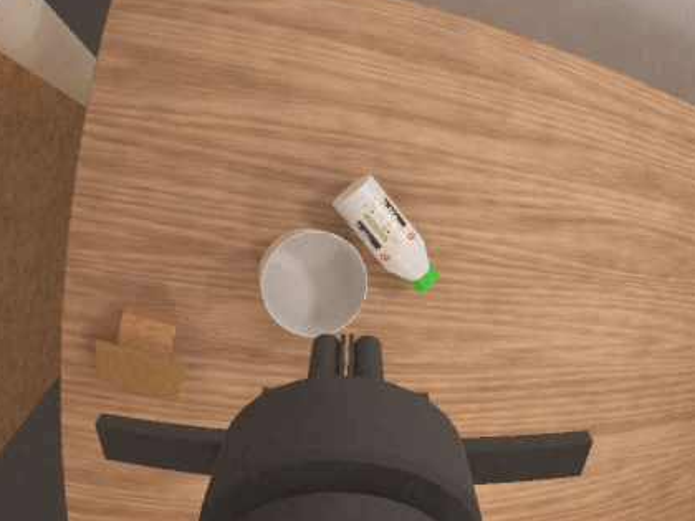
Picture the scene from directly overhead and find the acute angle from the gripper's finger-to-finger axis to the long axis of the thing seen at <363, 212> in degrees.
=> approx. 47°
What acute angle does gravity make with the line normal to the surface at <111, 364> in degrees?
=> approx. 42°
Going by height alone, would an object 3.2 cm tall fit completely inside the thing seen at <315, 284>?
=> yes
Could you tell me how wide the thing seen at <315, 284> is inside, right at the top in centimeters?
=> approx. 9.9 cm
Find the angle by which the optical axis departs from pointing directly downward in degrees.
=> approx. 16°
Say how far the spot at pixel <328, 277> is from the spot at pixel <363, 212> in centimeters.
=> approx. 8.4 cm
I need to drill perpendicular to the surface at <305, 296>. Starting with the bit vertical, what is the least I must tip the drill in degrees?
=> approx. 0°
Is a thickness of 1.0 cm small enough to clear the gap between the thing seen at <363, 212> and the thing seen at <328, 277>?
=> yes
